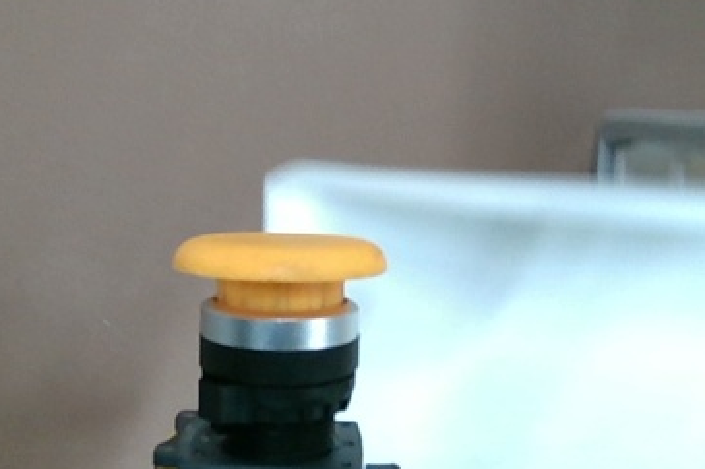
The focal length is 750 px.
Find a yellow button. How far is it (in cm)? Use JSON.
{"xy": [270, 274], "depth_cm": 12.3}
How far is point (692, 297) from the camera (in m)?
0.329
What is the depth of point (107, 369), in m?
0.440
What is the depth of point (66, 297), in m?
0.432
